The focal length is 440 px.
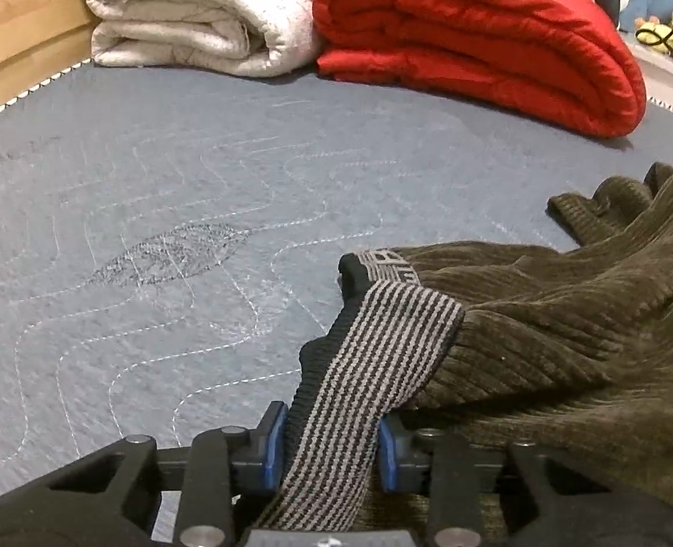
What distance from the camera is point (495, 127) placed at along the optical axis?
0.609 m

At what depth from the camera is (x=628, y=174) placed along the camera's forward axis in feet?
1.801

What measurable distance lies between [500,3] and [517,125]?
20.3 centimetres

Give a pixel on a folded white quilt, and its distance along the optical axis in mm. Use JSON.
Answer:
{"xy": [204, 4], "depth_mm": 674}

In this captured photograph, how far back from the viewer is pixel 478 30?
58.4 centimetres

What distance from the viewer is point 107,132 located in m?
0.575

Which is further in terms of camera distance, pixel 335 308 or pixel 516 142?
pixel 516 142

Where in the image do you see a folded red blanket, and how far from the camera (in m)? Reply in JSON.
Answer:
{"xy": [477, 27], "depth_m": 0.577}

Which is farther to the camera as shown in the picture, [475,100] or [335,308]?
[475,100]

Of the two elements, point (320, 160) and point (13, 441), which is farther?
point (320, 160)

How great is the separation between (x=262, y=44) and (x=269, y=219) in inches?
18.35

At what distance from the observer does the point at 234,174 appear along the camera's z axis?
479 mm

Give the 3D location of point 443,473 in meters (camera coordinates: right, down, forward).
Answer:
(0.022, 0.040, 0.078)

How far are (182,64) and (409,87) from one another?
0.476 meters

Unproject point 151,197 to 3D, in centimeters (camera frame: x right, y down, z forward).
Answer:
(-20.4, -8.6, 44.4)

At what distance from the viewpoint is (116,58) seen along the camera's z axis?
79.2 cm

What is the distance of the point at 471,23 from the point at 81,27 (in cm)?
85.4

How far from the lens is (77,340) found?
0.993ft

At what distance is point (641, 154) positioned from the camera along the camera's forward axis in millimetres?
620

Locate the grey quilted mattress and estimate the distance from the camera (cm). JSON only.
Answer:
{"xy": [141, 267], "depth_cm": 36.4}
